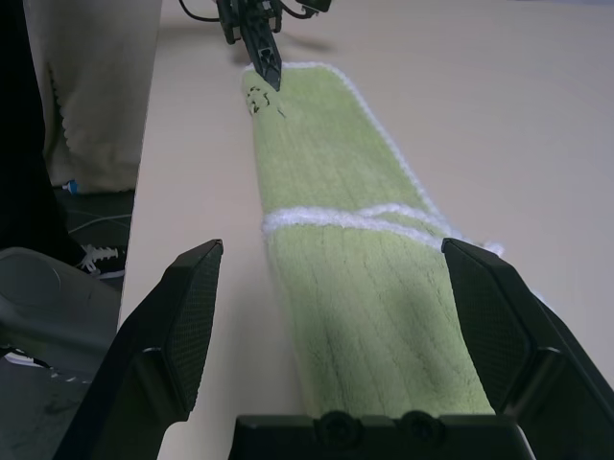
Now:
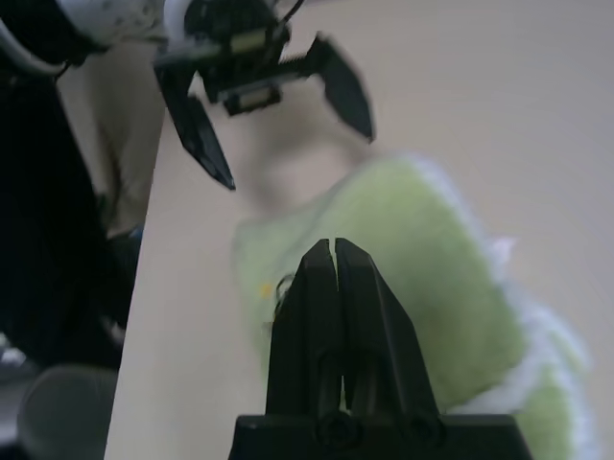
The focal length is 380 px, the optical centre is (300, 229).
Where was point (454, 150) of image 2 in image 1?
[409, 105]
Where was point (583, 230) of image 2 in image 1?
[492, 165]
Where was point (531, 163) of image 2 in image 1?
[463, 121]
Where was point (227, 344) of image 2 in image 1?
[227, 205]
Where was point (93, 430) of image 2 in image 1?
[68, 301]
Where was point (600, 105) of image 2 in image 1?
[514, 94]
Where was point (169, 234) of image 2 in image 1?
[172, 129]
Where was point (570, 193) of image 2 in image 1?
[487, 143]
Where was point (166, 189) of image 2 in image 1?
[167, 96]
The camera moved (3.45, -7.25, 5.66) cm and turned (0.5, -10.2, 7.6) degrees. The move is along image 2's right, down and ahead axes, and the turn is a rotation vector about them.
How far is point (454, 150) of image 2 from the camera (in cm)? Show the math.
In image 1: (409, 105)
Lens distortion: small
With the camera's turn undone = (409, 105) rotated by (-0.5, 10.2, -7.6) degrees = (467, 82)
Shift in y = 82 - 150 = -68 px
Pixels from centre = 82 - 229 = -147 px
Depth = (focal length · move down - pixels from centre · move ahead) / shift = (380 · (-7.25) - (-147) · 5.66) / (-68) = (-2755 - (-832.02)) / (-68) = -1922.98 / (-68) = 28.3 cm
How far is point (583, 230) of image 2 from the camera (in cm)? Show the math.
In image 1: (492, 165)
Lens distortion: small
With the camera's turn undone = (492, 165) rotated by (-0.5, 10.2, -7.6) degrees = (574, 129)
Shift in y = 129 - 230 = -101 px
Pixels from centre = 129 - 229 = -100 px
Depth = (focal length · move down - pixels from centre · move ahead) / shift = (380 · (-7.25) - (-100) · 5.66) / (-101) = (-2755 - (-566)) / (-101) = -2189 / (-101) = 21.7 cm
